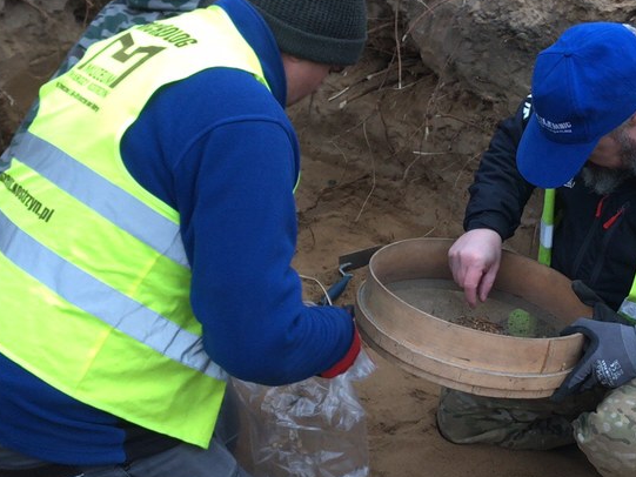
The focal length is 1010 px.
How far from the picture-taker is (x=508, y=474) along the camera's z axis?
3.36 metres

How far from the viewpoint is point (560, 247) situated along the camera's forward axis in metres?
3.22

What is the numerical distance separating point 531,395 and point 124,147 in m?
1.21

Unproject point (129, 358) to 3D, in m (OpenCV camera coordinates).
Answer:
(-0.44, 0.29, 2.46)

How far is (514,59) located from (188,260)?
2.16 metres

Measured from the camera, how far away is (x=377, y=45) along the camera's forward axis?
15.2ft

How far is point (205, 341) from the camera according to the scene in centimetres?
242

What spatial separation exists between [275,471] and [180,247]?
126 centimetres

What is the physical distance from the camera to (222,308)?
2.27m

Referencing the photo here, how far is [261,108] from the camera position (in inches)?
87.1

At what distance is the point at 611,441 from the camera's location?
9.06ft

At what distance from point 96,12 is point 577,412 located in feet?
9.77

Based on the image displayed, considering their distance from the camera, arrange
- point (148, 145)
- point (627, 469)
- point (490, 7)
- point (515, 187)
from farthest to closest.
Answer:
point (490, 7) → point (515, 187) → point (627, 469) → point (148, 145)

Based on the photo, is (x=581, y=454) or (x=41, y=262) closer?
(x=41, y=262)

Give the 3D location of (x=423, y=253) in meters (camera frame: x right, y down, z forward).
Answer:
(0.33, 0.05, 3.14)

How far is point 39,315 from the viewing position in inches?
94.7

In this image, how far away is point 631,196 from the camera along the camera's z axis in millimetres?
2831

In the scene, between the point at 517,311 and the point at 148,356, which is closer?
the point at 148,356

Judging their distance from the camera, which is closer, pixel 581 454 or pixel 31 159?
pixel 31 159

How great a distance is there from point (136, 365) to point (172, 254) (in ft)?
1.01

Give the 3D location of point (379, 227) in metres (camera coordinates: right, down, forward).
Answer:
(0.29, -0.05, 4.70)

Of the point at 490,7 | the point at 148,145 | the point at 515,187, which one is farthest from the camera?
the point at 490,7

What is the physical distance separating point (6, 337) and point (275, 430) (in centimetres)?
120
